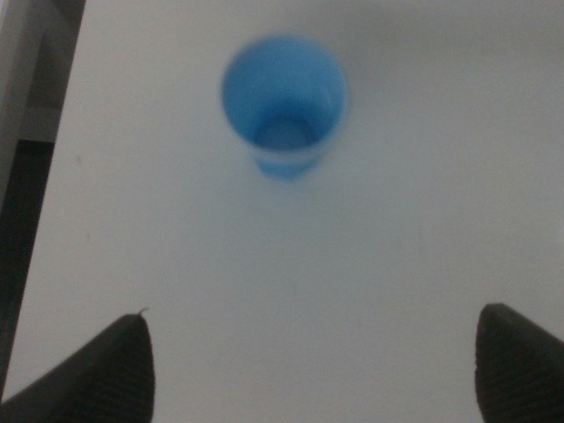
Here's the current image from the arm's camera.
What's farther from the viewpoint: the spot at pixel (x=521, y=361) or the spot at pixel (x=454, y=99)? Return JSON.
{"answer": "spot at pixel (x=454, y=99)"}
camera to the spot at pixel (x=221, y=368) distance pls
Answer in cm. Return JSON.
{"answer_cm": 32.9}
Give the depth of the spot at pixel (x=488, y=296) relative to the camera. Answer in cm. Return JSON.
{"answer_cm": 33.5}
